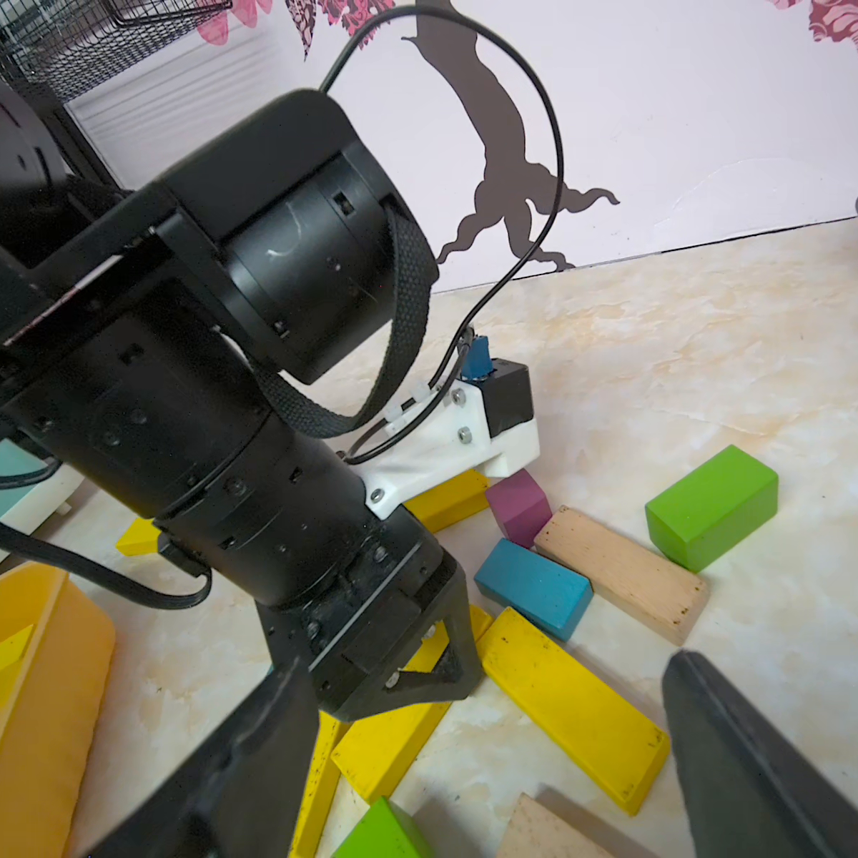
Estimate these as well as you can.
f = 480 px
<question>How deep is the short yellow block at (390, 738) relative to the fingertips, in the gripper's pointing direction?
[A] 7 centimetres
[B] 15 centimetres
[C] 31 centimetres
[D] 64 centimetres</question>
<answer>[A]</answer>
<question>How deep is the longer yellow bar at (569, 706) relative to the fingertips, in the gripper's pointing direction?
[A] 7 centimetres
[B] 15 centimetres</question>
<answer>[A]</answer>
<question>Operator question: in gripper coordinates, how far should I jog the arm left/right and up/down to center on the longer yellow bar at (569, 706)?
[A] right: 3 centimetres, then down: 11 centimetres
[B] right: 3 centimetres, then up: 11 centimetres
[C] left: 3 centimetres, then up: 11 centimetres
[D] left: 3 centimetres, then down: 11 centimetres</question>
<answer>[A]</answer>
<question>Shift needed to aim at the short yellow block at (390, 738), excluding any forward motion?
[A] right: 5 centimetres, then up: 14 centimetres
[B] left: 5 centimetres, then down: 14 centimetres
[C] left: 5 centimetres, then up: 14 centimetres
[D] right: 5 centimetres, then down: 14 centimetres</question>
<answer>[B]</answer>
